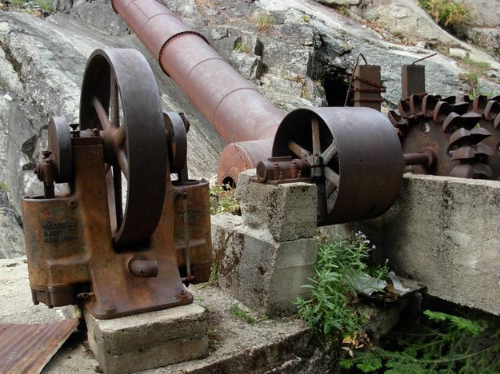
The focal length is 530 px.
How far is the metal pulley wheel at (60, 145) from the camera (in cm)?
248.4
